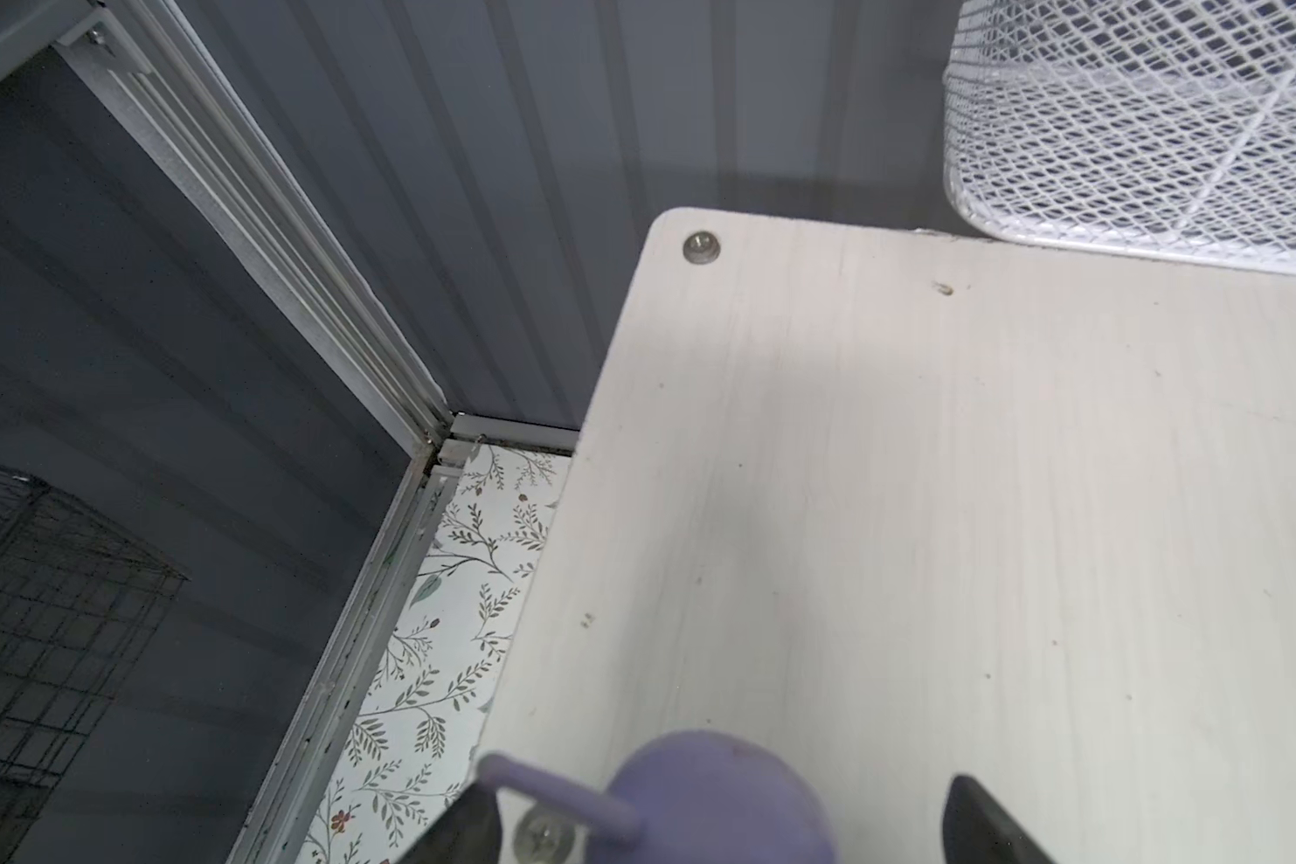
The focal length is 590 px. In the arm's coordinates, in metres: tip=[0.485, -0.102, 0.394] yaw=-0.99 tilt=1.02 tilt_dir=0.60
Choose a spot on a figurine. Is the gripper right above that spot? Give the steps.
Figurine: at (724, 850)
Where the gripper would land: (715, 816)
Offset right in the image ~ 0.002 m
Offset up in the image ~ -0.005 m
Image right, in the arm's axes = (cos(yaw), sin(yaw)) = (cos(-0.99), sin(-0.99)) = (0.549, -0.836)
Image up, in the arm's axes = (-sin(yaw), cos(yaw)) = (0.836, 0.549)
Move = offset right * image right + offset up * image up = 0.002 * (0.549, -0.836) + (-0.005) * (0.836, 0.549) = (-0.003, -0.004) m
Goal = tip + move = (0.485, -0.102) + (-0.003, -0.004) = (0.482, -0.106) m
Length of the move = sqrt((-0.003)**2 + (-0.004)**2) = 0.005 m
Lined up (within 0.02 m)? 0.005 < 0.02, so yes
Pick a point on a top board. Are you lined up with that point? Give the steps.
Top board: at (1061, 586)
Where the gripper would land: (715, 816)
Offset right in the image ~ 0.081 m
Offset up in the image ~ 0.046 m
Image right, in the arm's axes = (cos(yaw), sin(yaw)) = (cos(-0.99), sin(-0.99)) = (0.549, -0.836)
Image up, in the arm's axes = (-sin(yaw), cos(yaw)) = (0.836, 0.549)
Move = offset right * image right + offset up * image up = 0.081 * (0.549, -0.836) + 0.046 * (0.836, 0.549) = (0.083, -0.042) m
Goal = tip + move = (0.485, -0.102) + (0.083, -0.042) = (0.568, -0.144) m
Length of the move = sqrt(0.083**2 + (-0.042)**2) = 0.093 m
Lined up (within 0.02 m)? 0.093 >= 0.02, so no
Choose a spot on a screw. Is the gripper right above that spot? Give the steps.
Screw: at (541, 843)
Where the gripper would land: (715, 816)
Offset right in the image ~ -0.036 m
Offset up in the image ~ -0.002 m
Image right, in the arm's axes = (cos(yaw), sin(yaw)) = (cos(-0.99), sin(-0.99)) = (0.549, -0.836)
Image up, in the arm's axes = (-sin(yaw), cos(yaw)) = (0.836, 0.549)
Move = offset right * image right + offset up * image up = -0.036 * (0.549, -0.836) + (-0.002) * (0.836, 0.549) = (-0.021, 0.029) m
Goal = tip + move = (0.485, -0.102) + (-0.021, 0.029) = (0.464, -0.073) m
Length of the move = sqrt((-0.021)**2 + 0.029**2) = 0.036 m
Lined up (within 0.02 m)? 0.036 >= 0.02, so no
